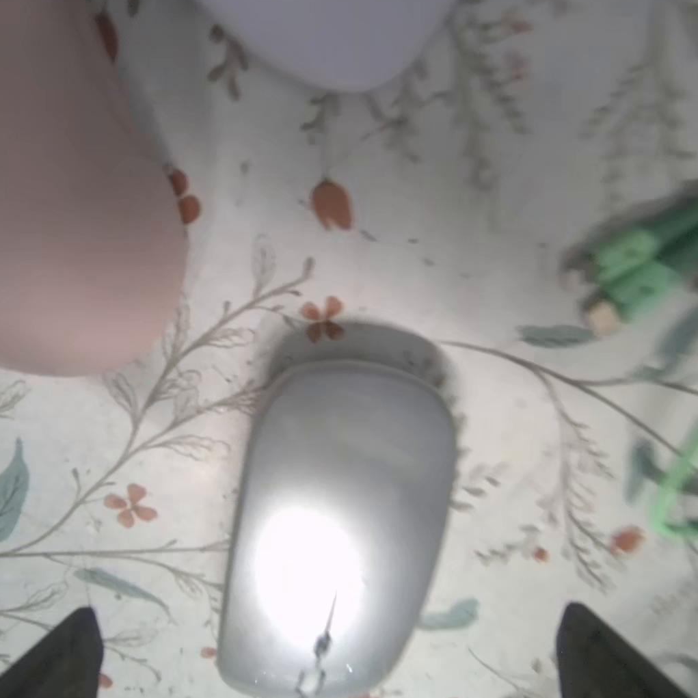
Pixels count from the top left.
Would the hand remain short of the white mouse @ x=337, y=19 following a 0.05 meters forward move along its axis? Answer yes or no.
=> no
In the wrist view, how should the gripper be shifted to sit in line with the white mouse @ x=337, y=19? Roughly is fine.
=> right: 0.00 meters, up: 0.10 meters
